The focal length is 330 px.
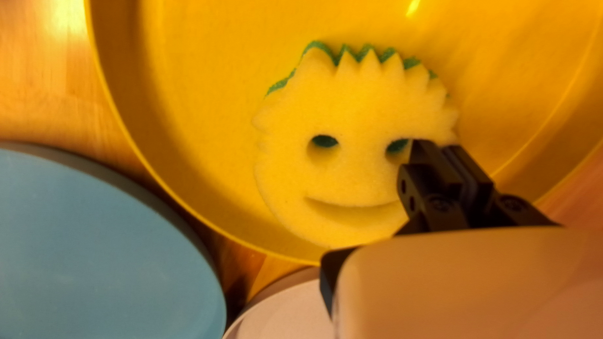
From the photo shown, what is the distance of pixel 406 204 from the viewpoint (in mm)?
140

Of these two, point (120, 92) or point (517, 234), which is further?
point (120, 92)

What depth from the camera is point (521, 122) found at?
0.185 meters

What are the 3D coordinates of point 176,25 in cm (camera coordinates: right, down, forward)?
(-5.8, -6.8, 15.8)

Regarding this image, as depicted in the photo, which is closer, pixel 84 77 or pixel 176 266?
pixel 84 77

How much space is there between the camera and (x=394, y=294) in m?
0.067

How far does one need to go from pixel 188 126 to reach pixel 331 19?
0.309ft

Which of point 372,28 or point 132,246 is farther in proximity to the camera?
point 132,246

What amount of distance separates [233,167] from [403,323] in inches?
6.04

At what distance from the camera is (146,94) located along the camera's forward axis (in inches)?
6.70

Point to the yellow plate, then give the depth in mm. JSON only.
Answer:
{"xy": [207, 125], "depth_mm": 186}

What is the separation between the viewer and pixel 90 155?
0.657 feet

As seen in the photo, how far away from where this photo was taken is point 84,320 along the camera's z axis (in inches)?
11.04

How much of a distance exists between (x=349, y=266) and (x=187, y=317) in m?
0.249

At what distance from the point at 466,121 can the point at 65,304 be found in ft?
1.065

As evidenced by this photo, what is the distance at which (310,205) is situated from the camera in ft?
0.543

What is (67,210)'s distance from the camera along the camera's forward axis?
21.8cm

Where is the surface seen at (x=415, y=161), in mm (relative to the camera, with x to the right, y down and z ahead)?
(52, -3, 148)
